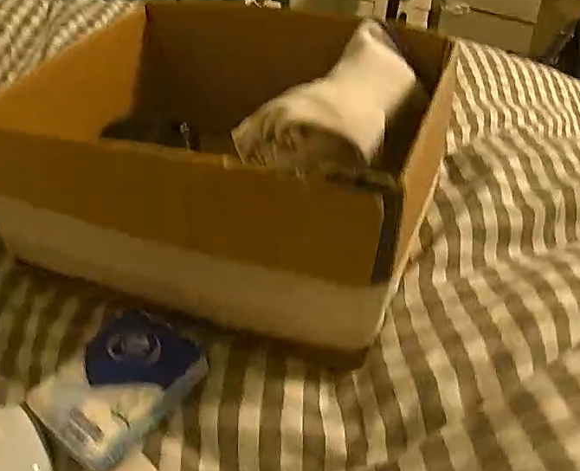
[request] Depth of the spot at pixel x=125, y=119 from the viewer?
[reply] Approximately 34.3 centimetres.
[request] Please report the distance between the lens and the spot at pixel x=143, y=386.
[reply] Approximately 21.7 centimetres.
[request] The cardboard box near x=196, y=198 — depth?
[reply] Approximately 20.5 centimetres.
